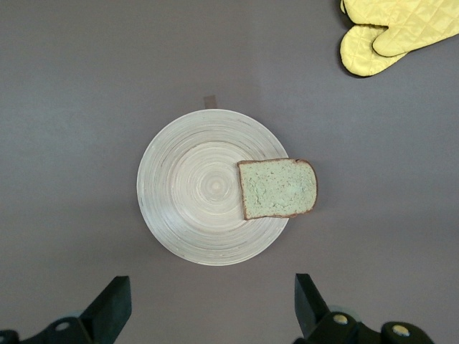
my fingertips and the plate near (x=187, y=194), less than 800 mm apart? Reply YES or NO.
YES
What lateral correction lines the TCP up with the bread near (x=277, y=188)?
Right by 95 mm
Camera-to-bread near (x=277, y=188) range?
515 mm
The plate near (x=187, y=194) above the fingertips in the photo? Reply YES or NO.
YES
